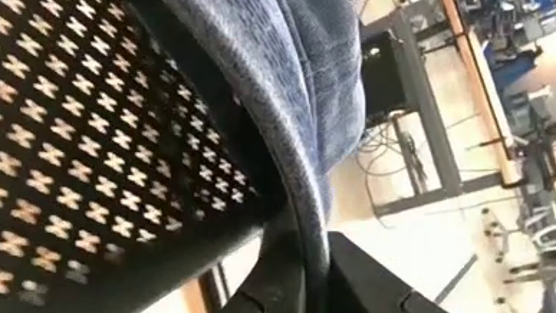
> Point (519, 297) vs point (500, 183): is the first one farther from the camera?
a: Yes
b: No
a
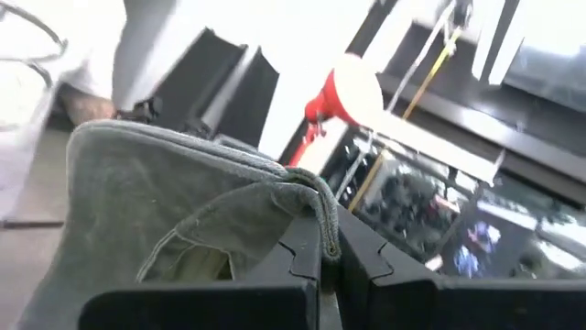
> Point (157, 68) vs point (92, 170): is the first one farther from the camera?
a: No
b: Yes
b
